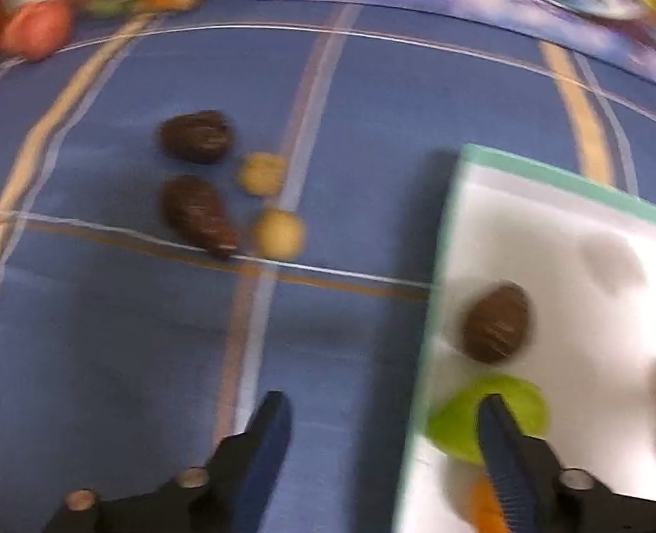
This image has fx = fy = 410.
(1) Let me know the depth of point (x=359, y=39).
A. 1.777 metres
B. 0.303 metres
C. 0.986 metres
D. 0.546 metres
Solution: B
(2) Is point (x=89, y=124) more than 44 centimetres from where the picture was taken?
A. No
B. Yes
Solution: A
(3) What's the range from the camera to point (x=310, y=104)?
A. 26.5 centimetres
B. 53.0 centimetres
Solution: A
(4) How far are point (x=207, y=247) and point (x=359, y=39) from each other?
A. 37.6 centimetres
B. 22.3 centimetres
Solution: B
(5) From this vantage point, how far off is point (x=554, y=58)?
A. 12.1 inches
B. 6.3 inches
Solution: A
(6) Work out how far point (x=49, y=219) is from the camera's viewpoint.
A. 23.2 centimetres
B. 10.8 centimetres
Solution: A
